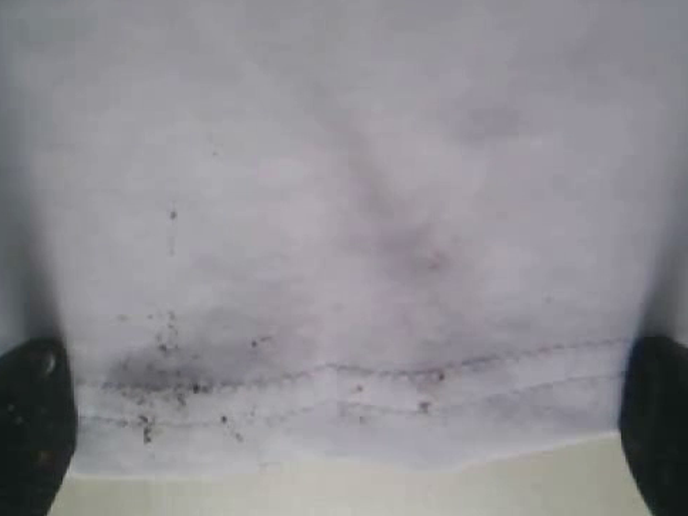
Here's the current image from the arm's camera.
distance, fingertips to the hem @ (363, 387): 0.3 cm
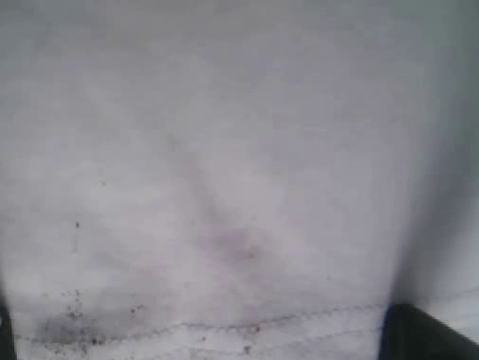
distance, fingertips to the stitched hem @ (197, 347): 0.5 cm
